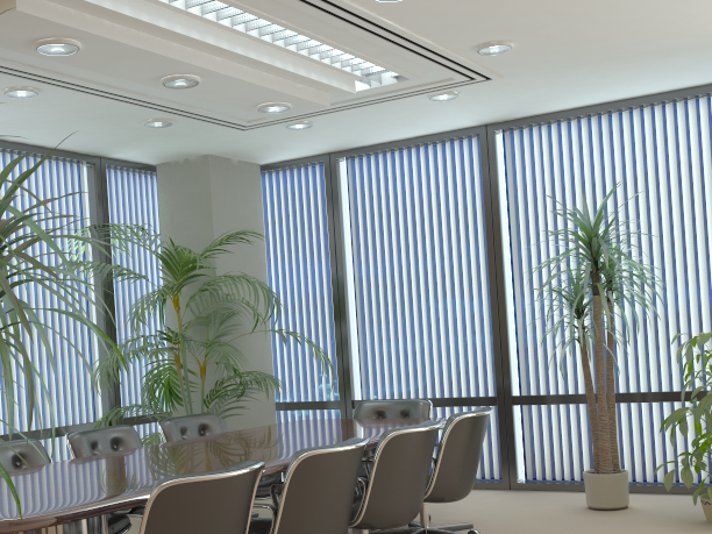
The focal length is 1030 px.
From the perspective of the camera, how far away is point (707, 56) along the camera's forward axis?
703 cm

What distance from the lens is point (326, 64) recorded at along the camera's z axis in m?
6.45

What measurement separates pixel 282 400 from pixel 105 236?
233 cm

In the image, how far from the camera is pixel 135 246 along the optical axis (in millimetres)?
9222

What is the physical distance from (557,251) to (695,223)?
1.08 metres

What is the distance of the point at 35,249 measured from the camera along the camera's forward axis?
8.15 m

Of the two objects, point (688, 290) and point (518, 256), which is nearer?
point (688, 290)

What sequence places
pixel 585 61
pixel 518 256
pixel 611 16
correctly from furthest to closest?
pixel 518 256, pixel 585 61, pixel 611 16

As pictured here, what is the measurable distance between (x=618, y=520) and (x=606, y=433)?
0.67m

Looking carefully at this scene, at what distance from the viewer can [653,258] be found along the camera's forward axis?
26.7 ft

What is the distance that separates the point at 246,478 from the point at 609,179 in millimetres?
5122

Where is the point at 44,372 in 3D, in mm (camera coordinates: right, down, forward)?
(-2509, 851, 8101)

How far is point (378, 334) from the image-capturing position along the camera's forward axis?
9.31 m

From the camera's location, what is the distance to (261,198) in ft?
31.8

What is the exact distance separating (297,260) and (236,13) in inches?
179

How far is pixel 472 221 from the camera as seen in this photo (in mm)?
8820

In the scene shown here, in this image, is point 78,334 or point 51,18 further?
point 78,334

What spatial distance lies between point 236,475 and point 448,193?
5.41 metres

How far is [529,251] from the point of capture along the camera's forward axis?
8.64 meters

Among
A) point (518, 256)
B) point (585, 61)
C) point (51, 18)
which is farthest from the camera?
point (518, 256)

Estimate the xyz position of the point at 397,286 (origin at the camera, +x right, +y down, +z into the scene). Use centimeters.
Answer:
(36, 18, 918)

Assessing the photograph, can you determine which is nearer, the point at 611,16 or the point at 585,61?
the point at 611,16

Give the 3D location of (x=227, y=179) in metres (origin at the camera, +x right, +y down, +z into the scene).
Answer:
(-1.16, -0.78, 9.26)
